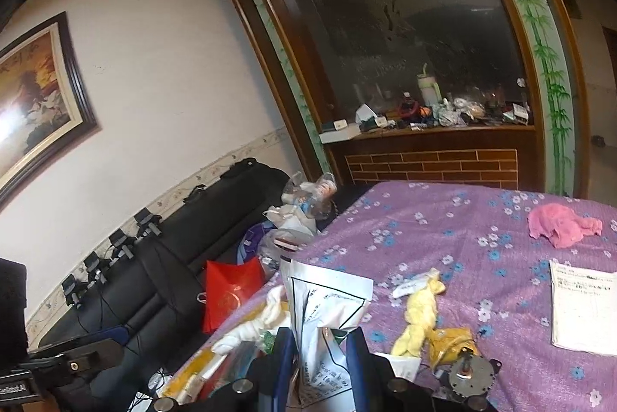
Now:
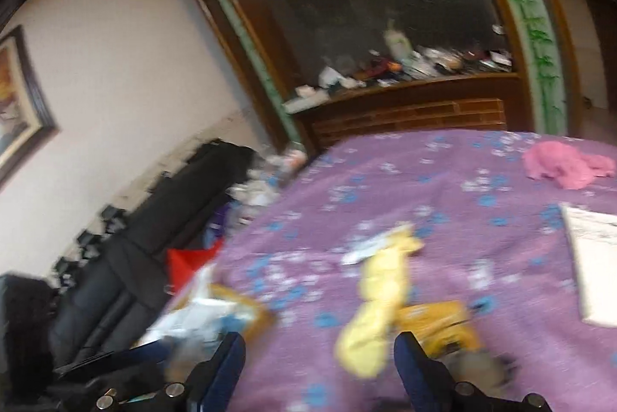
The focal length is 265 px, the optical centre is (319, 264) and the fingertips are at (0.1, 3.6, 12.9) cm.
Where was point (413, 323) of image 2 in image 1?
[441, 340]
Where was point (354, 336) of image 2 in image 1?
[402, 347]
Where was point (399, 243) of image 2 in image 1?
[432, 285]
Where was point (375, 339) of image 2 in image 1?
[416, 350]
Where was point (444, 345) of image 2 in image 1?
[456, 354]
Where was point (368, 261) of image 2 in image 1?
[411, 297]
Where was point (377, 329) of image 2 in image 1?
[420, 343]
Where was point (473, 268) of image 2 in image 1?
[479, 306]
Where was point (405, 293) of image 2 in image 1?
[436, 320]
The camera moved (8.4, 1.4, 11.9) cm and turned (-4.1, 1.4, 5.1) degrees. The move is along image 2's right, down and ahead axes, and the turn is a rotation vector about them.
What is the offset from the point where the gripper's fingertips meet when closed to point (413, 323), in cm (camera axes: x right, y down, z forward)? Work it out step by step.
In image 1: (441, 340)
Lens distortion: too large to triangulate
Depth ≈ 21.6 cm
Right of the camera ≈ 8.2 cm
Down from the camera ≈ 5.1 cm
Offset = (right, down, depth) − fingertips = (8.2, 5.1, 21.6) − (0.1, 3.6, 12.9) = (8.1, 1.5, 8.7) cm
Would the fingertips close on that exact spot? no
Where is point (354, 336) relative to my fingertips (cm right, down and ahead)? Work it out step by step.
In image 1: (402, 347)
Lens distortion: too large to triangulate
Depth ≈ 25.3 cm
Right of the camera = (x − centre x) × depth / focal length = (354 − 319) × 25.3 / 265 = 3.3 cm
Down from the camera = (y − centre y) × depth / focal length = (336 − 264) × 25.3 / 265 = 6.9 cm
Offset = (right, down, depth) − fingertips = (3.3, 6.9, 25.3) − (0.1, 3.6, 12.9) = (3.2, 3.3, 12.4) cm
Would the fingertips close on that exact spot? no
